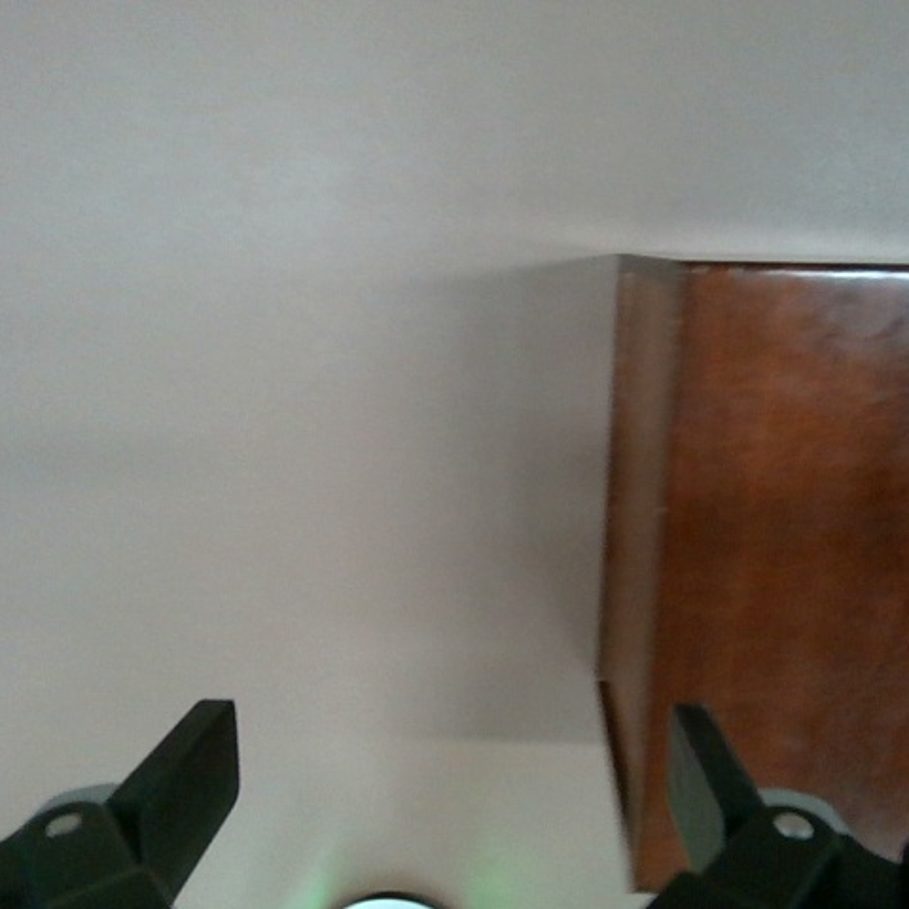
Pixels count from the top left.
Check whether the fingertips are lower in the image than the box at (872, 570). yes
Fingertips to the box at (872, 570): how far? 26.7 cm
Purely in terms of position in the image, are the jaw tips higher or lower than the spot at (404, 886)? higher
